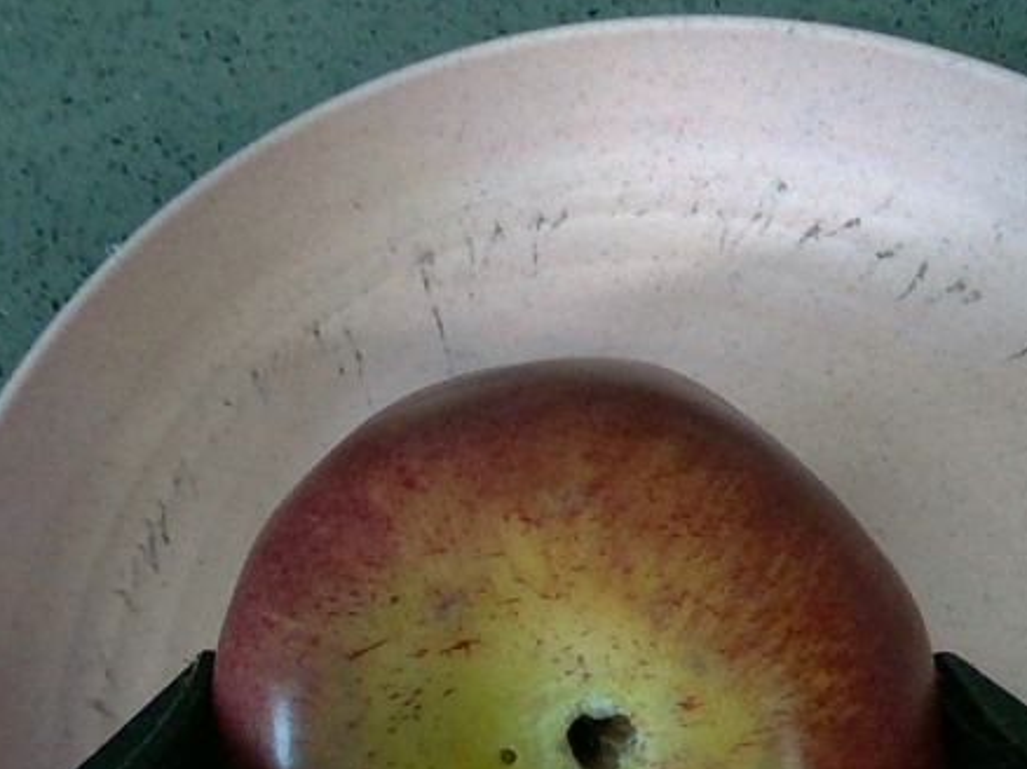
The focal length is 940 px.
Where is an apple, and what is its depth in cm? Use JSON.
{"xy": [577, 713], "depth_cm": 7.5}
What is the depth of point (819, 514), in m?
0.081
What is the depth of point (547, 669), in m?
0.075
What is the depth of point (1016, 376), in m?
0.153
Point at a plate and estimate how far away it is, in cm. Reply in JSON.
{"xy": [936, 268], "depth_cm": 15.8}
